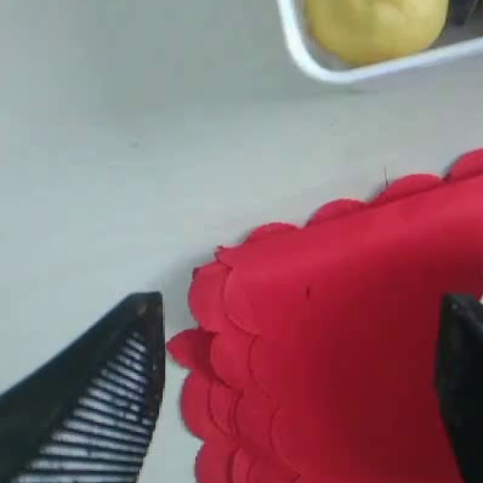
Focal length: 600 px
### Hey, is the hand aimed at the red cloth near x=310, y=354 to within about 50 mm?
No.

